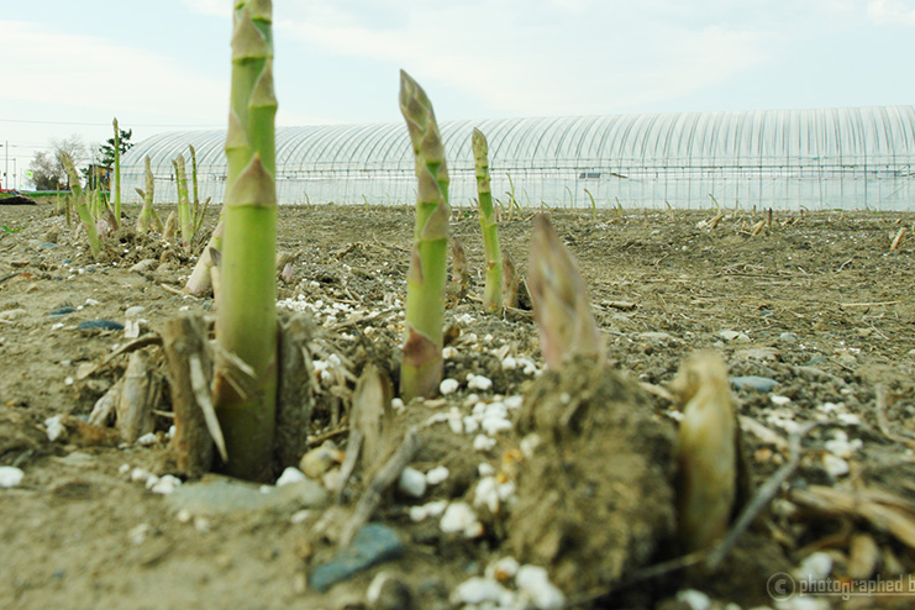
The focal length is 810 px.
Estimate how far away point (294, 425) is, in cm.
33.4
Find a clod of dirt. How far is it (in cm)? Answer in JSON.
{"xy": [592, 478], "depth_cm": 23.5}
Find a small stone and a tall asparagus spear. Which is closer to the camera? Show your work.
Small stone: pixel (358, 556), depth ≈ 24.8 cm
Tall asparagus spear: pixel (248, 232), depth ≈ 31.4 cm
Comparison: 24.8 < 31.4
Closer: small stone
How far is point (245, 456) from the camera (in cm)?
32.4
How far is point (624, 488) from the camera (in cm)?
23.0
